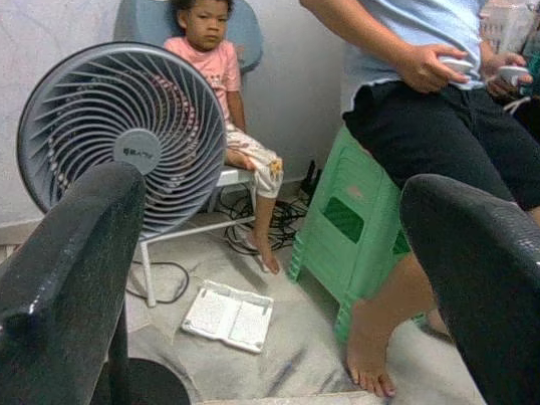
(1) Exceeds 20 inches in width: the open white booklet?
Options: No | Yes
Solution: No
